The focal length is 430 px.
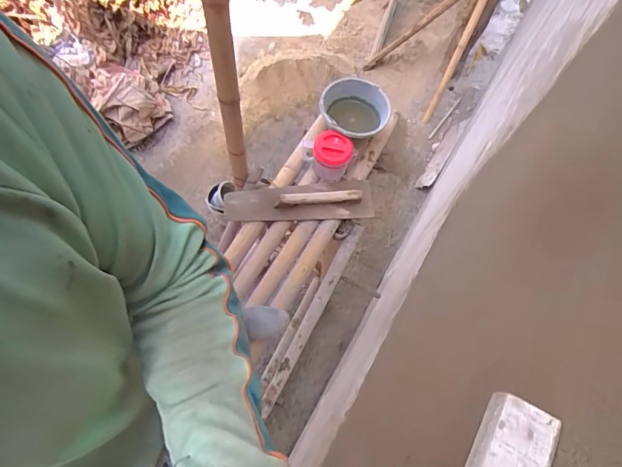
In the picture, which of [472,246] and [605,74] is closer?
[605,74]

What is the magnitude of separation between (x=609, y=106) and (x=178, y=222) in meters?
1.245

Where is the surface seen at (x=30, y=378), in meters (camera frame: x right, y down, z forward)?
(-0.142, 0.074, 0.216)

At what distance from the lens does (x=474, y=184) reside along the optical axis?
165.2 centimetres

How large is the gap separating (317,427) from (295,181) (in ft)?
4.528

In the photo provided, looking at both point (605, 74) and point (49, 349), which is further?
point (605, 74)

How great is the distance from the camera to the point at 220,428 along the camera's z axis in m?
0.303

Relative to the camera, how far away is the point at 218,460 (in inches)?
11.46

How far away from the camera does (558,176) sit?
1404 mm

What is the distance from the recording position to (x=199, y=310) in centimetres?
34.2

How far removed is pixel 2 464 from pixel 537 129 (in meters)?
1.505

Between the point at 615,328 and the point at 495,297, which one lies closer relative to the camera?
the point at 615,328

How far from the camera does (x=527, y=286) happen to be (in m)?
1.651

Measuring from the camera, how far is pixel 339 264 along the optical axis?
1673 mm

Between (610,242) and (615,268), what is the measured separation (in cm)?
9.6

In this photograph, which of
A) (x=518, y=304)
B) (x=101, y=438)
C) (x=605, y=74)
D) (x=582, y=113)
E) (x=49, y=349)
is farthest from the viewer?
(x=518, y=304)

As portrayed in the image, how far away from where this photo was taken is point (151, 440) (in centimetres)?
43.5

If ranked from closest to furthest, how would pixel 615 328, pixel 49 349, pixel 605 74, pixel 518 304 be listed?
pixel 49 349
pixel 605 74
pixel 615 328
pixel 518 304

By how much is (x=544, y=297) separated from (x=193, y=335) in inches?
63.91

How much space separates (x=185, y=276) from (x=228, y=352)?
70mm

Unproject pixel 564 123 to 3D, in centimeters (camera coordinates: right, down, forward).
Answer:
(75.5, -32.8, 127.0)

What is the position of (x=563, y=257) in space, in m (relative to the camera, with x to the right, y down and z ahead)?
(0.904, 0.088, 1.523)

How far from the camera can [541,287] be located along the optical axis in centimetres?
161.5
